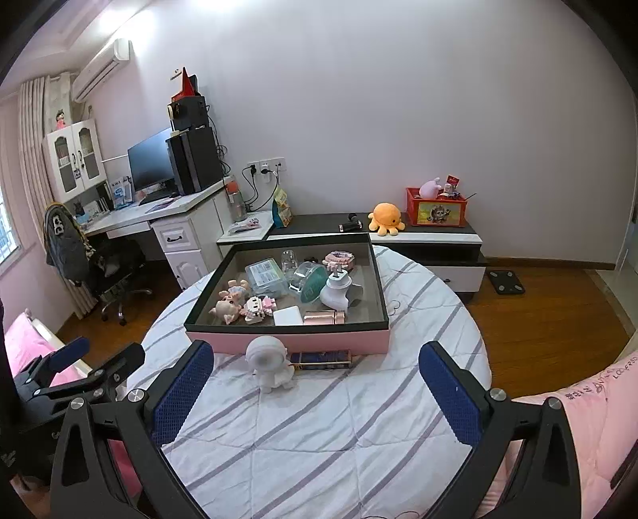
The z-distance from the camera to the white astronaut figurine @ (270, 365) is 10.3 inches.
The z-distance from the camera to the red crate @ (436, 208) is 46.3 inches.
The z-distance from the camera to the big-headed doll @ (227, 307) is 14.3 inches.
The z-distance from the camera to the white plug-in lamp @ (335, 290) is 13.9 inches.
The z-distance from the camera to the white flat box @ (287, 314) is 13.7 inches.
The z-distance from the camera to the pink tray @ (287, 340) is 11.7 inches.
